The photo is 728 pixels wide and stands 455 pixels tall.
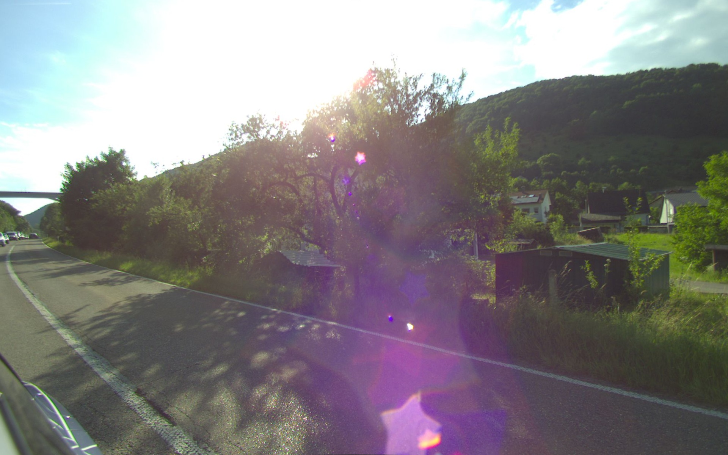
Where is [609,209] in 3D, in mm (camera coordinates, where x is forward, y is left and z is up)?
(77158, -51270, 3349)

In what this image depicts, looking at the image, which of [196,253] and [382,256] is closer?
[382,256]

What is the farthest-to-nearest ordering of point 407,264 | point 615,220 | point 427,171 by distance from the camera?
point 615,220 → point 407,264 → point 427,171

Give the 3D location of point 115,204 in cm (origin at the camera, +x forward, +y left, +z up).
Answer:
(2739, 1759, 149)

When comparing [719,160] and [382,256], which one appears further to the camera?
[719,160]

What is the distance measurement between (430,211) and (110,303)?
6716mm

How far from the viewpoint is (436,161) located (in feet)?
24.7

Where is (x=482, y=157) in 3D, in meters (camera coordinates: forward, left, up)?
(7.08, -2.32, 1.26)

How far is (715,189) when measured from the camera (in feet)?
83.6

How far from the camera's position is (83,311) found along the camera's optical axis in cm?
714

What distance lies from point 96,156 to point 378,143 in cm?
3627

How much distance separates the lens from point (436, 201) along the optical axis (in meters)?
6.57

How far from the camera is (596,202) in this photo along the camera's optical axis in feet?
261

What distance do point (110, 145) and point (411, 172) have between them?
35611 millimetres

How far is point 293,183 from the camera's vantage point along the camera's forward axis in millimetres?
18061

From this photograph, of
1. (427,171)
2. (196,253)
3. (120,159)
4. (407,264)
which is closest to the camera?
(427,171)

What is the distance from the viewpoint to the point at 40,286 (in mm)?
10827

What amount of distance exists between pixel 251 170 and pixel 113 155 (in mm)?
29403

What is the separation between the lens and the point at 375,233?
26.7ft

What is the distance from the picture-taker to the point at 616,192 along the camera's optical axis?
260 feet

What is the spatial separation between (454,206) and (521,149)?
1661 millimetres

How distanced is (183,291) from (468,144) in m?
7.36

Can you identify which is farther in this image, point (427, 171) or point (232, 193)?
point (232, 193)
